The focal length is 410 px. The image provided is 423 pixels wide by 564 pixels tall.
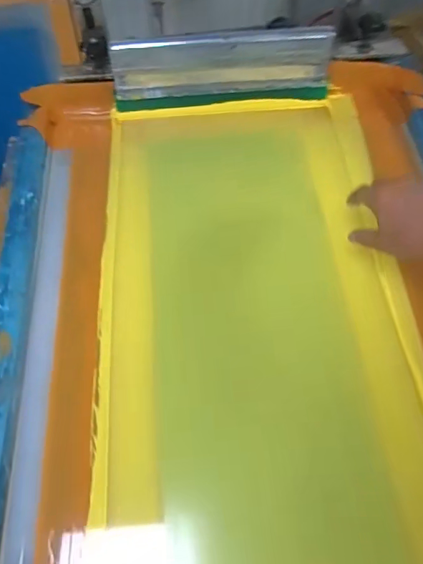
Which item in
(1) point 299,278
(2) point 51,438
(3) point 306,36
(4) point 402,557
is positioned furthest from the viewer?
(3) point 306,36

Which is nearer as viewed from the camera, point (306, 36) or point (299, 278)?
point (299, 278)

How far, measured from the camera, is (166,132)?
0.686 meters

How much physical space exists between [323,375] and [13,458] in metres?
0.379

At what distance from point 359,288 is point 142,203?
34.4cm

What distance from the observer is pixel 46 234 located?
623mm

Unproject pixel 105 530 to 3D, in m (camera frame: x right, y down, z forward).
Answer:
(-0.115, 0.268, 0.455)

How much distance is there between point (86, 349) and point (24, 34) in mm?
1104

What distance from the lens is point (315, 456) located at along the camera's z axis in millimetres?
489

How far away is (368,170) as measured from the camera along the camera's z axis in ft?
2.184

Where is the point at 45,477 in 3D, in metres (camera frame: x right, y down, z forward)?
(-0.188, 0.221, 0.470)

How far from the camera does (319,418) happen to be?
0.499 meters

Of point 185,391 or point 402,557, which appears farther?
point 185,391

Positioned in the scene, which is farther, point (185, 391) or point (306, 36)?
point (306, 36)

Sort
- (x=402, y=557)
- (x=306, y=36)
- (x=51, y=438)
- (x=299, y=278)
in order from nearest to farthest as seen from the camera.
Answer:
(x=402, y=557), (x=51, y=438), (x=299, y=278), (x=306, y=36)

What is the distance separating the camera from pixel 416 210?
0.437 m

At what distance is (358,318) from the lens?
0.546 meters

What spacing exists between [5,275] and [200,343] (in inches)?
11.18

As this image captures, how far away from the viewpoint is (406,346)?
538mm

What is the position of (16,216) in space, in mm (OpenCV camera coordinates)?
(-292, -98, 601)

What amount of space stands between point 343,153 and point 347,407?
1.330ft

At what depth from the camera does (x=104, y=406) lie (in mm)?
508

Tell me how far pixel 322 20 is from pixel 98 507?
0.876 meters
